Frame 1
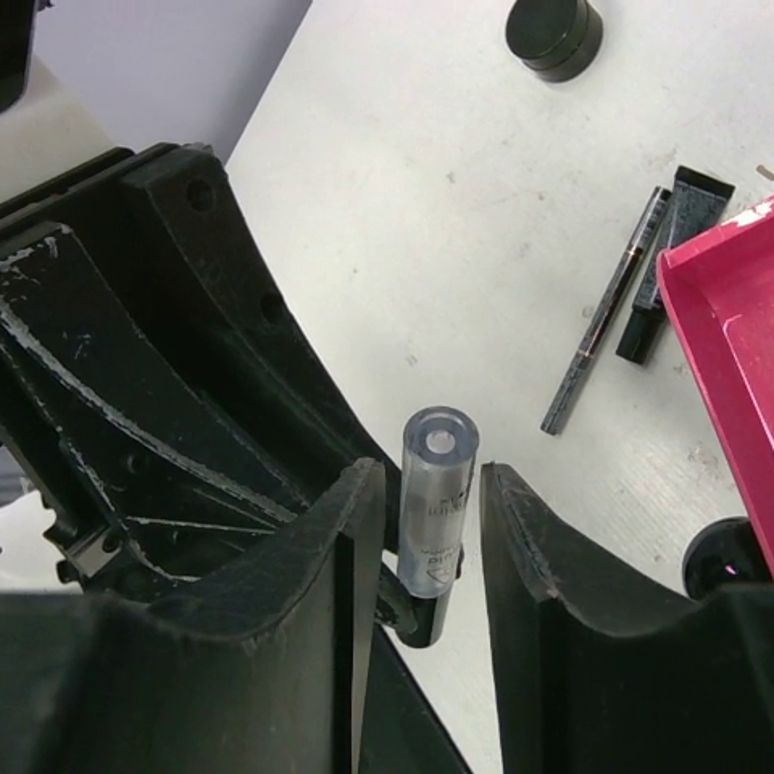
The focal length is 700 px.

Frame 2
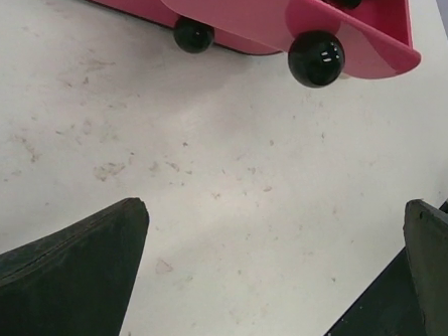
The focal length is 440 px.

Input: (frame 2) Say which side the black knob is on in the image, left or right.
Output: right
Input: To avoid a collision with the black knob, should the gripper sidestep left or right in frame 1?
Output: left
